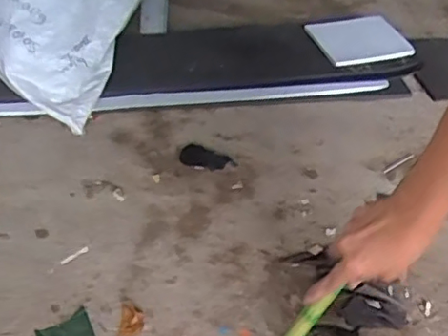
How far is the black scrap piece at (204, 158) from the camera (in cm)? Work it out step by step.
Endpoints: (179, 153), (236, 163)
Actual span ≈ 13.0 cm
Span in the image = sqrt((236 - 179)^2 + (163 - 153)^2) = 58 px
Focal length ≈ 590 px
Distance = focal length * actual span / span in the image = 590 * 13.0 / 58 = 132.2 cm
